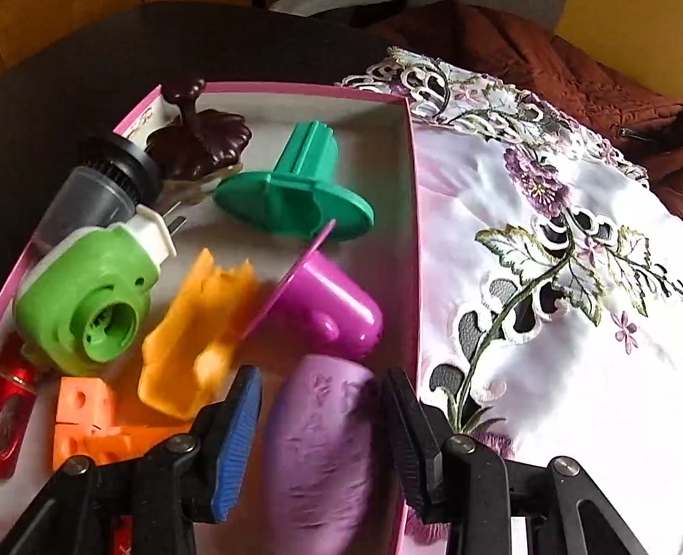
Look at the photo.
How far back from the lens is the spot at (321,73)?
A. 0.145 meters B. 0.295 meters
-> B
distance from camera to the spot at (599,229)?
A. 0.473 meters B. 0.217 meters C. 1.032 meters D. 0.099 meters
-> B
How far is the spot at (582,397) from me, looking through this camera?
A. 0.079 meters B. 0.042 meters C. 0.147 meters
-> C
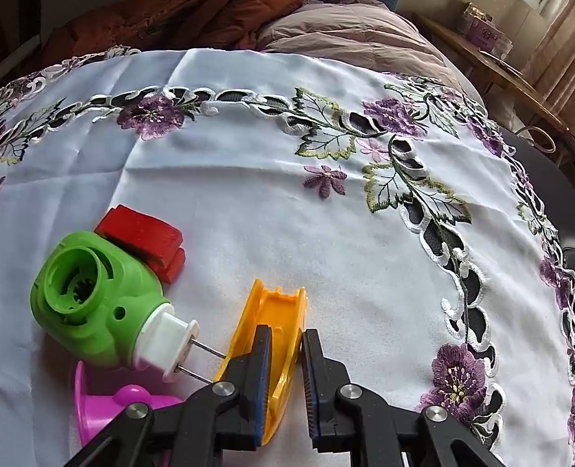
How far back from the lens is the spot at (219,160)?
A. 0.093 meters B. 0.171 meters C. 0.317 meters D. 0.587 meters
-> B
distance from camera to the spot at (208,404)?
A. 0.031 meters B. 0.045 meters C. 0.093 meters D. 0.065 meters
-> D
How far is the spot at (223,93) from me, looking through this camera?
A. 0.324 meters B. 0.745 meters C. 0.214 meters D. 0.492 meters
-> C
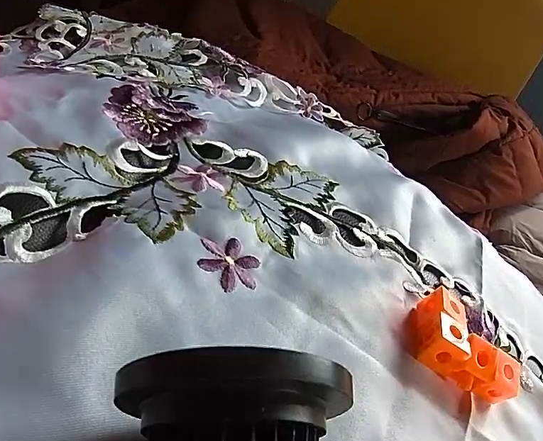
How far back from the lens is the spot at (105,329)?
A. 0.065 meters B. 0.132 meters
-> B
distance from camera to the spot at (409,340)?
A. 0.198 meters B. 0.364 meters C. 0.107 meters D. 0.672 meters
-> A
How far is the spot at (118,133) from me, looking through this camera?
A. 0.224 meters B. 0.131 meters C. 0.076 meters D. 0.044 meters
-> A
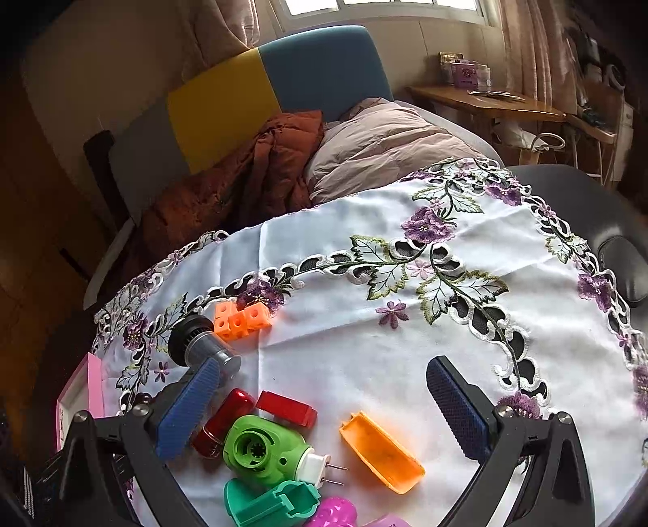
How far back from the lens is the spot at (188,457)?
A. 0.168 meters B. 0.290 meters
-> A
distance from camera to the spot at (150,249)?
A. 1.148 meters B. 0.565 meters
-> B
How far is the spot at (258,354) from me, looking through this camera?
A. 0.227 meters B. 0.452 meters
-> A
